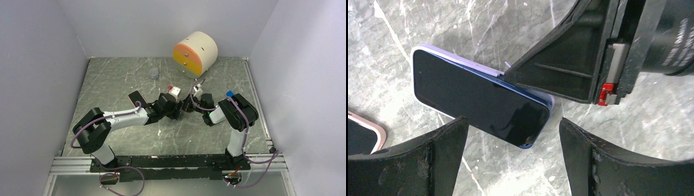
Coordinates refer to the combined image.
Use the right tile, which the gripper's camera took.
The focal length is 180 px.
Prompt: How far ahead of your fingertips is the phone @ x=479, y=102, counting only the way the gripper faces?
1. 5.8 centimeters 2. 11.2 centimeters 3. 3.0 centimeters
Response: 3. 3.0 centimeters

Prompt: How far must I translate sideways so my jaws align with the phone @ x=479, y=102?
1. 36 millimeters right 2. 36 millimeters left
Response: 2. 36 millimeters left

